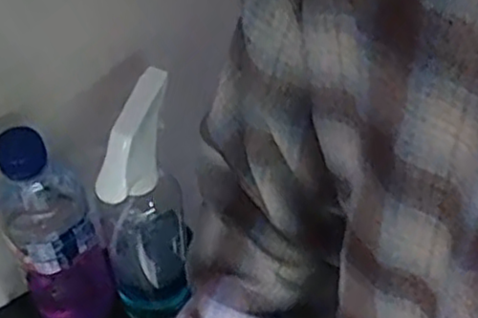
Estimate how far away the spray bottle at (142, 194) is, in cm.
54.6
